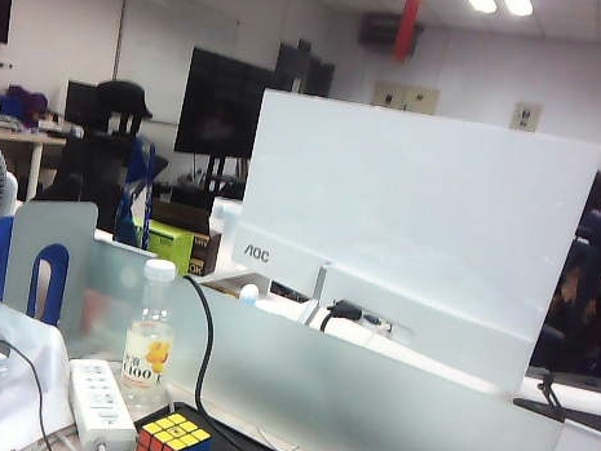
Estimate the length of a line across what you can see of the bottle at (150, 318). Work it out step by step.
Physical size ≈ 20.9 cm
Opposite edges: (139, 416), (158, 259)
Size in pixels = sqrt((158 - 139)^2 + (416 - 259)^2) = 158 px
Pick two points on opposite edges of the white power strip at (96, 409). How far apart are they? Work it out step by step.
Physical size ≈ 6.3 cm
Opposite edges: (74, 417), (123, 400)
Size in pixels = sqrt((123 - 74)^2 + (417 - 400)^2) = 52 px
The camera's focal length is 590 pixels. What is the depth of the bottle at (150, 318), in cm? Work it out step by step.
Distance = focal length * physical size / size in pixels = 590 * 20.9 / 158 = 78.0 cm
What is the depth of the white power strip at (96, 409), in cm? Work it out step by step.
Distance = focal length * physical size / size in pixels = 590 * 6.3 / 52 = 71.5 cm
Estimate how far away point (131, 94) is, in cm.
228.0
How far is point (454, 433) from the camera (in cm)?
66.6
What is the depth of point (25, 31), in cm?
414.5
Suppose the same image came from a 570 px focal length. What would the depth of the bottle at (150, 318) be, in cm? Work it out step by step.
Distance = focal length * physical size / size in pixels = 570 * 20.9 / 158 = 75.4 cm
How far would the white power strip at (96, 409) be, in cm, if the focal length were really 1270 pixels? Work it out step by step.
Distance = focal length * physical size / size in pixels = 1270 * 6.3 / 52 = 153.9 cm
